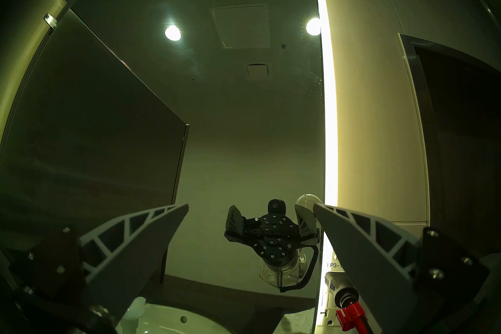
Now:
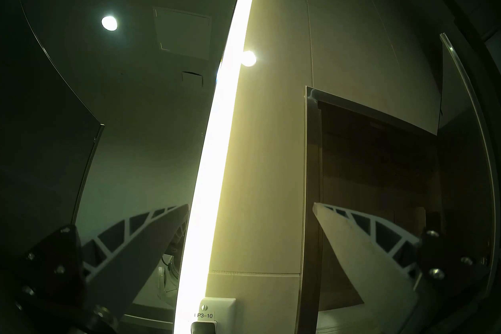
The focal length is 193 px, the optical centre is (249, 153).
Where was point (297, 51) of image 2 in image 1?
[378, 5]
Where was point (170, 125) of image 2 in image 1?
[245, 117]
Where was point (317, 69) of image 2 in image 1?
[401, 19]
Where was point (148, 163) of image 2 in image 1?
[231, 154]
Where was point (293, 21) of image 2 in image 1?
out of view
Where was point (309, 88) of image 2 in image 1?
[402, 35]
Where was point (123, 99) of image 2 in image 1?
[200, 101]
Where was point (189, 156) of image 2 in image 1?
[267, 143]
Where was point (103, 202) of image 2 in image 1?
[197, 194]
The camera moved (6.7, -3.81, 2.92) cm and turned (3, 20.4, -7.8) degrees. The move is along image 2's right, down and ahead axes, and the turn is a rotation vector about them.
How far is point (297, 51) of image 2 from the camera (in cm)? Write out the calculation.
Match in image 1: (378, 5)
Lens distortion: too large to triangulate
Depth by eye ≈ 38.6 cm
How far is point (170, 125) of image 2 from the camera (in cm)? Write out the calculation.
Match in image 1: (245, 117)
Lens distortion: small
With the camera's turn undone = (245, 117) rotated by (-3, -20.4, 7.8) degrees = (178, 120)
Shift in x = 178 − 170 = 8 px, too small to triangulate
Depth by eye ≈ 145.8 cm
